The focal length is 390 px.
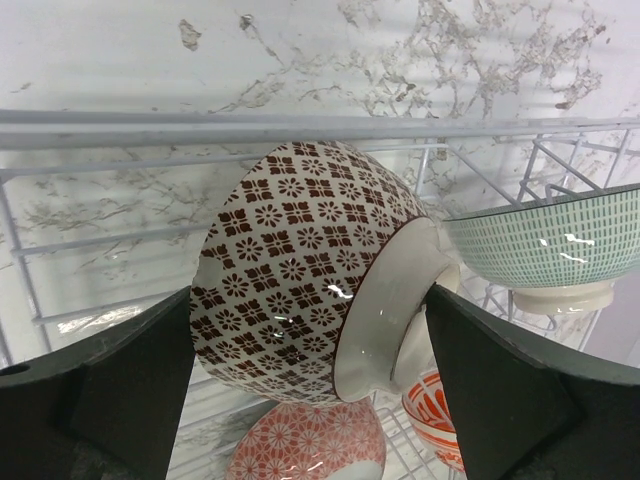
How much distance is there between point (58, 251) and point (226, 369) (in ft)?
0.297

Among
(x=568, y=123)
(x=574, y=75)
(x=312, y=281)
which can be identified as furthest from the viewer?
(x=568, y=123)

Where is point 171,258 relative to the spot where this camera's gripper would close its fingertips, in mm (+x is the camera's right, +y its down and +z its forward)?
(-70, -12, 41)

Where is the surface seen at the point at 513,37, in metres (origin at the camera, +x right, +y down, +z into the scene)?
(0.127, -0.132, 0.251)

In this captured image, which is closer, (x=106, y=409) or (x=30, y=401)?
(x=30, y=401)

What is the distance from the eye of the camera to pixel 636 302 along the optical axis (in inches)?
20.79

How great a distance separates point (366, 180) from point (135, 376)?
9.1 cm

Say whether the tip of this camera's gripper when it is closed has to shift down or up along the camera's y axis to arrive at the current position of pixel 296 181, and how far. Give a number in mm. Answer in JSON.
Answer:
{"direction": "up", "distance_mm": 40}

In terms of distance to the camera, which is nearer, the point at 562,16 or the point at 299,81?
the point at 299,81

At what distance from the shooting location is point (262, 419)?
23.8cm

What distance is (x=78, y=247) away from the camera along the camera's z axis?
0.164 meters

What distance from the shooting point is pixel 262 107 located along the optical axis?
0.183 metres

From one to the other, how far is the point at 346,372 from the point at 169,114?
12.6 cm

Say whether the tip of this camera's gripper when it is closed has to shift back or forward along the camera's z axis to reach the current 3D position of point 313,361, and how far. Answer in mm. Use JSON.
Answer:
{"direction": "back", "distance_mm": 24}

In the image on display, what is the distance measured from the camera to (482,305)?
1.223ft

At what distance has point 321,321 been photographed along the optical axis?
12.0 cm

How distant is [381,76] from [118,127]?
13.4 cm

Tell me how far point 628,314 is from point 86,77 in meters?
0.672

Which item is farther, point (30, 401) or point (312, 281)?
point (312, 281)

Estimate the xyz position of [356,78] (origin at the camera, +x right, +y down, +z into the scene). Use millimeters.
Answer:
(20, -85, 203)

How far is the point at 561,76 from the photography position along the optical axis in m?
0.295

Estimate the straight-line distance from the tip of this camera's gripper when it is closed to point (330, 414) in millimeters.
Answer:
123

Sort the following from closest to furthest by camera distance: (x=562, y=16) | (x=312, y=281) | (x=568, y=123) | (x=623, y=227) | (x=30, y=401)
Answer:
(x=30, y=401) → (x=312, y=281) → (x=623, y=227) → (x=562, y=16) → (x=568, y=123)

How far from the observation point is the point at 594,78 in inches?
12.59

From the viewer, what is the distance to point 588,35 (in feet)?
0.960

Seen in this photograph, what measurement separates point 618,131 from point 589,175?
0.159 ft

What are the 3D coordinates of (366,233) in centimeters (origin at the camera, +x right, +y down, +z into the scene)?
(1.5, -0.2, 12.4)
